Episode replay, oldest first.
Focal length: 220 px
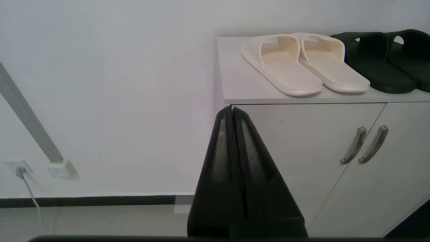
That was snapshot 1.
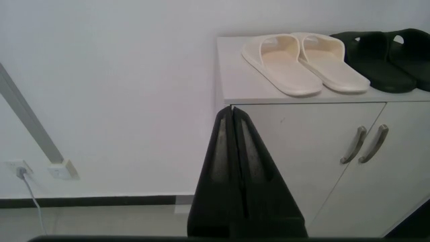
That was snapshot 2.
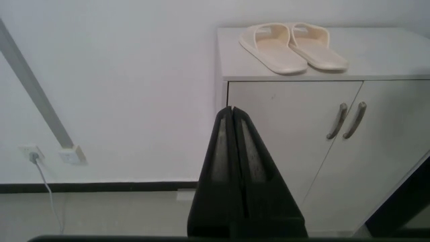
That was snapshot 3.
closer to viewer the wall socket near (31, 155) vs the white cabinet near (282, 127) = the white cabinet
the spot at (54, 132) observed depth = 83.9 cm
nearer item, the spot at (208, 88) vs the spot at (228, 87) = the spot at (228, 87)
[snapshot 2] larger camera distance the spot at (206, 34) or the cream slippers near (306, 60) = the spot at (206, 34)
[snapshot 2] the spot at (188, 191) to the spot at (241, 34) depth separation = 42.2 cm
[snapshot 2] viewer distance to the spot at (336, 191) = 55.6 cm
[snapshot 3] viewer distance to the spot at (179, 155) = 98.1 cm
